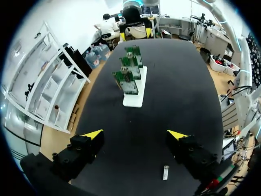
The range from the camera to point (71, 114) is 1.30 m.
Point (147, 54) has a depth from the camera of 0.50 m.
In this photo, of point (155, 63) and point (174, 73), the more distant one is point (155, 63).
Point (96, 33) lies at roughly 1.96 m from the camera.
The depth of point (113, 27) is 1.61 m.
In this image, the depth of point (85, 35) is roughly 1.60 m.
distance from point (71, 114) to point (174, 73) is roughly 1.72 m
